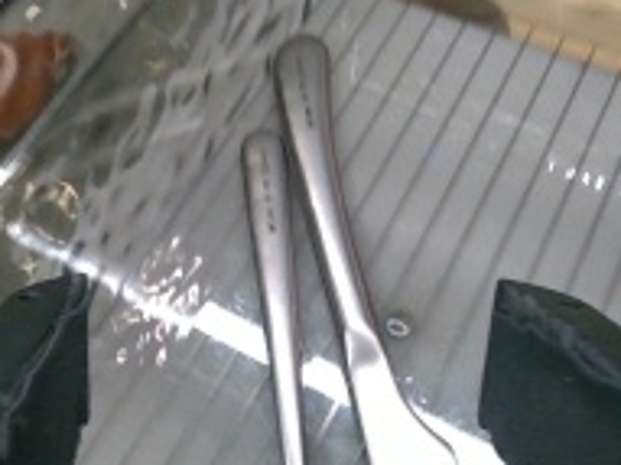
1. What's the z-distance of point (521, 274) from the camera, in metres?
0.205 m.
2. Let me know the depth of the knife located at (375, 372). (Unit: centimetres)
18.6 cm.
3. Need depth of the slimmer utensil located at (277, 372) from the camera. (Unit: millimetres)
187 mm.
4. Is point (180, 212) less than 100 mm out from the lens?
No.
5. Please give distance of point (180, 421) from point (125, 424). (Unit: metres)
0.015 m.
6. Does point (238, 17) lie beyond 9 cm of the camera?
Yes.
